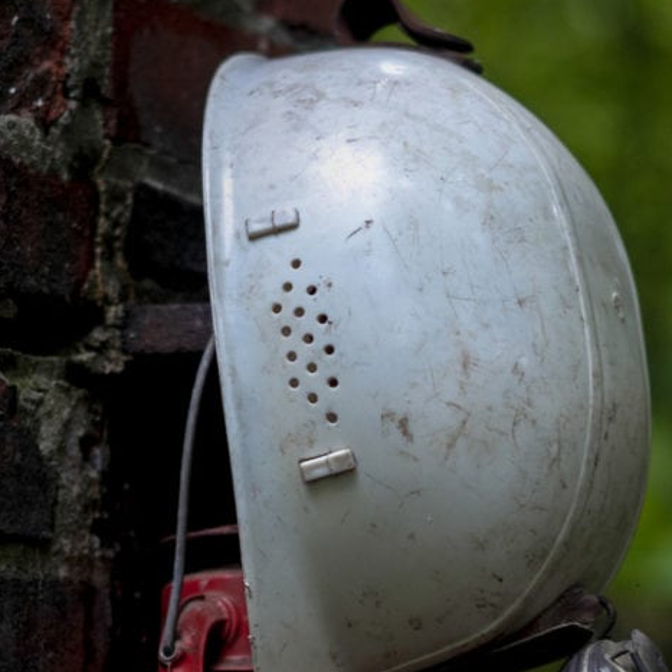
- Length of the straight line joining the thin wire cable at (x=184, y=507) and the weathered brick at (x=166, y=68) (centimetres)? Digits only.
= 20.9
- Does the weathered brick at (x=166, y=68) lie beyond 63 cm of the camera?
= Yes.
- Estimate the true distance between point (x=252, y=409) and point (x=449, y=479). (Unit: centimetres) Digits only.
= 7.9
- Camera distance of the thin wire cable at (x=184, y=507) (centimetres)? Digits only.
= 112.9
